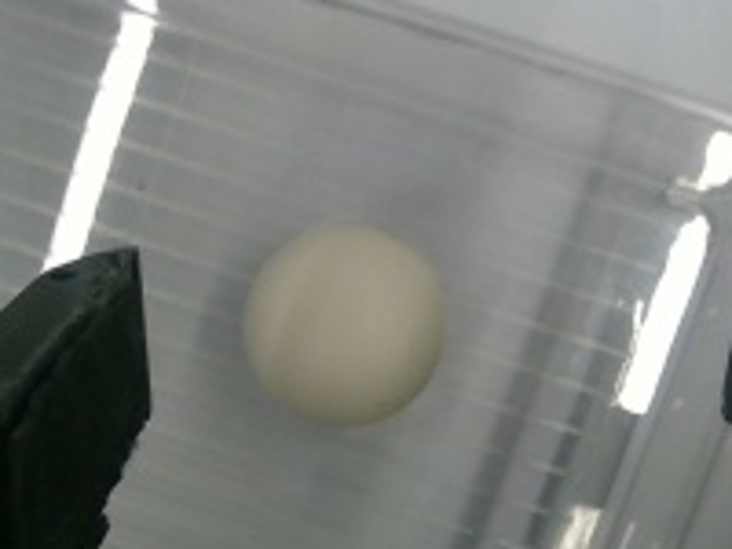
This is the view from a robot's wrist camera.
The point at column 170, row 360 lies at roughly 19.9 cm from the camera.
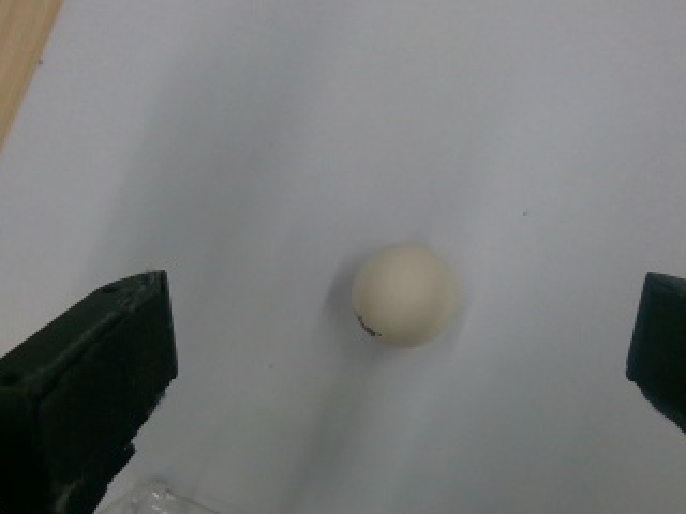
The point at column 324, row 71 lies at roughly 21.8 cm from the camera.
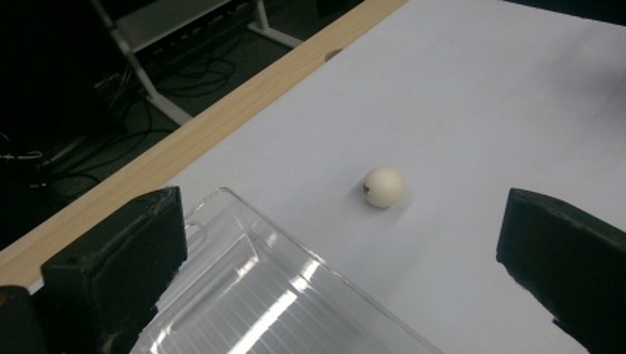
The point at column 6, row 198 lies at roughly 103.1 cm from the camera.
